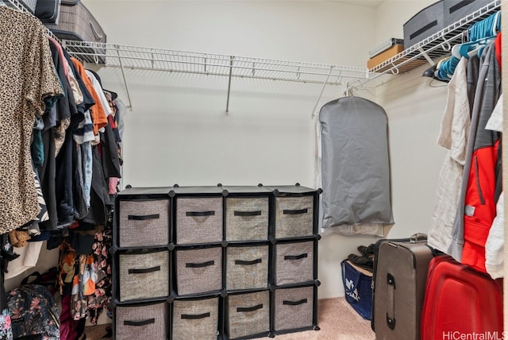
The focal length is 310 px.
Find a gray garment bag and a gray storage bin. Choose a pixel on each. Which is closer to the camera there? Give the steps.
Gray garment bag: pixel (354, 164), depth ~ 212.4 cm
Gray storage bin: pixel (144, 222), depth ~ 166.9 cm
Depths: 166.9 < 212.4
Closer to the camera: gray storage bin
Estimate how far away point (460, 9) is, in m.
1.471
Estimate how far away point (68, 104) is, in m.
1.194
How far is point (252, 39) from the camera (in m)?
2.132
